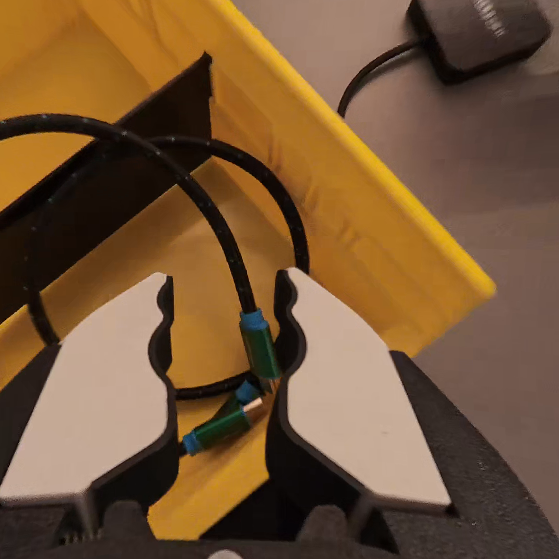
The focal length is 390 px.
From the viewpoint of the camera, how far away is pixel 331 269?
0.204 metres

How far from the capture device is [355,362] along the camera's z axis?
91 millimetres

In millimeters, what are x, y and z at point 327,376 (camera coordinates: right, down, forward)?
(10, 22, 86)

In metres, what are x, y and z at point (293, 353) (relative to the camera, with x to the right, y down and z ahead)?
(0.003, 0.018, 0.095)

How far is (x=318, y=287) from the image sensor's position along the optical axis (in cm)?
11.9

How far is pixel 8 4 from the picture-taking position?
21.3 centimetres

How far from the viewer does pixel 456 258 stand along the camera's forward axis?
0.129 m

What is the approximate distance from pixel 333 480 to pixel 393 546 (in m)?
0.012

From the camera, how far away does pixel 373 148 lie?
0.807 ft

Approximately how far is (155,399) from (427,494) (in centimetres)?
5.1

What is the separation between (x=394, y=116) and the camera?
0.250 m

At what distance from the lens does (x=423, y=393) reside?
8.5 cm

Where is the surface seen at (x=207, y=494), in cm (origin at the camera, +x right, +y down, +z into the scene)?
(-3.1, 9.2, 15.7)

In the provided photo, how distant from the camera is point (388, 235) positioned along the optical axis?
14.7 centimetres
